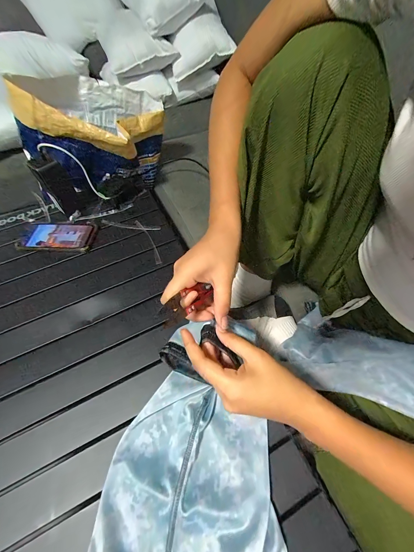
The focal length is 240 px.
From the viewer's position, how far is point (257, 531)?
0.26 metres

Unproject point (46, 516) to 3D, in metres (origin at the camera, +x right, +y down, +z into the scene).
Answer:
(-0.191, 0.287, 0.288)

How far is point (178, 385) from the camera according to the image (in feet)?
1.14

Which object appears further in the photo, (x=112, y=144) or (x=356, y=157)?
(x=112, y=144)

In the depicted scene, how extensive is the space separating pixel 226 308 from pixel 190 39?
1.15 meters

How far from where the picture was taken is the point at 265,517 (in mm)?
269

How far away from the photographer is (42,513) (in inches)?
11.39

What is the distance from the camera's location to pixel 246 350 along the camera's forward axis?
24.4cm

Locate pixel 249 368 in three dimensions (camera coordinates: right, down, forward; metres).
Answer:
(0.042, 0.089, 0.229)

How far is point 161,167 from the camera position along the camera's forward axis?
703mm

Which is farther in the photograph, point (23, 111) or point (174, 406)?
point (23, 111)

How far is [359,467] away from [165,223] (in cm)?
52.4

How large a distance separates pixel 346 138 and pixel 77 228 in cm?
53.6

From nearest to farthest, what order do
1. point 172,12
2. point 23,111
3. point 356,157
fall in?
point 356,157 → point 23,111 → point 172,12

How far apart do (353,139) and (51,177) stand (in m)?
0.64

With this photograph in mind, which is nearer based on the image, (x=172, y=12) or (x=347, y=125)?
(x=347, y=125)

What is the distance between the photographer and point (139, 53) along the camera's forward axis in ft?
3.31

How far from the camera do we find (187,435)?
314 mm

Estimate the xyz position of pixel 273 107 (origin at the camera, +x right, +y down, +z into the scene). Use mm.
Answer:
(64, -161, 224)

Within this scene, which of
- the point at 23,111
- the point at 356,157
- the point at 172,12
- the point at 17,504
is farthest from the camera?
the point at 172,12

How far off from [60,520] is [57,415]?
0.12m

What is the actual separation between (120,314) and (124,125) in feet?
1.50

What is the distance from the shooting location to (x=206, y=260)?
260 millimetres
